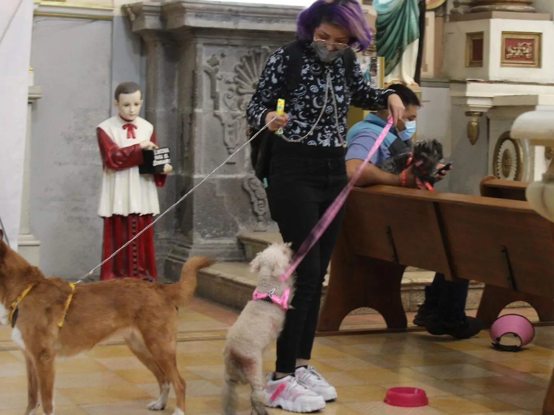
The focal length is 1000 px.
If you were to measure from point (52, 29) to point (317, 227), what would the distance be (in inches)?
175

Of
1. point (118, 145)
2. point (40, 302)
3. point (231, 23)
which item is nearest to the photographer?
point (40, 302)

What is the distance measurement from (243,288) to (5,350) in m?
1.80

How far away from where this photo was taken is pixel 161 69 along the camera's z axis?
8.08m

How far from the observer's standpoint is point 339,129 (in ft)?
13.9

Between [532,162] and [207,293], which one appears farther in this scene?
[532,162]

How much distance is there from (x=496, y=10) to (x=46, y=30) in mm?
4279

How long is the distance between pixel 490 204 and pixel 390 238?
98 cm

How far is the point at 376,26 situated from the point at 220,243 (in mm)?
2383

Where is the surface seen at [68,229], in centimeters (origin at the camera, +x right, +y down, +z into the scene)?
(-167, 17, 807)

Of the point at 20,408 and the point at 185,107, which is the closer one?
the point at 20,408

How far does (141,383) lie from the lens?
4.79m

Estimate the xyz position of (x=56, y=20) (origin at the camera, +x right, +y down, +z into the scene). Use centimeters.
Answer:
(-173, -147, 792)

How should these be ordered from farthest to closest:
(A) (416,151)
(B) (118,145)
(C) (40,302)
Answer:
(B) (118,145)
(A) (416,151)
(C) (40,302)

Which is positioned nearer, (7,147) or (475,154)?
(7,147)

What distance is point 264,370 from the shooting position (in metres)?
5.06

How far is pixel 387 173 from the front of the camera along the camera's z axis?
221 inches

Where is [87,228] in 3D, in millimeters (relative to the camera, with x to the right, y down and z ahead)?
(-1528, 168, 8113)

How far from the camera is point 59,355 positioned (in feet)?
13.1

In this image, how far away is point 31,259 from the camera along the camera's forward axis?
700cm

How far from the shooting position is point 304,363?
14.6 ft

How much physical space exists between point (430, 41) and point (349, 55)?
581 centimetres

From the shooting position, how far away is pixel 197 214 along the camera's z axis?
25.7 feet
